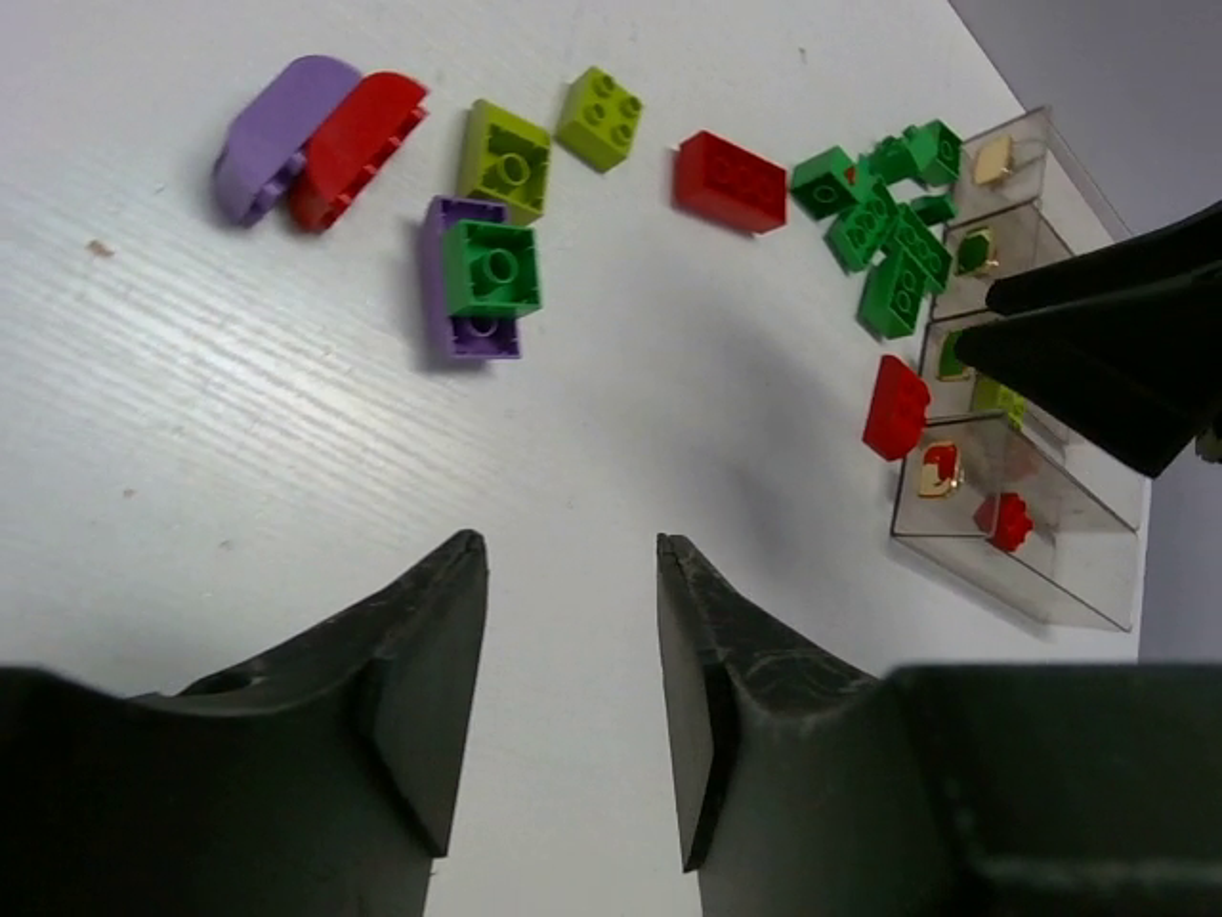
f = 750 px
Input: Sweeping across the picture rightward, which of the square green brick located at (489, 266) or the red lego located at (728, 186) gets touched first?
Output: The square green brick.
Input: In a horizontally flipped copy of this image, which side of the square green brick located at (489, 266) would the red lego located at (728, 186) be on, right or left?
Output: Left.
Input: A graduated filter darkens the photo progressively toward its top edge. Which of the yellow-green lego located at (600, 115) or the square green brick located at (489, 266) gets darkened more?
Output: The yellow-green lego.
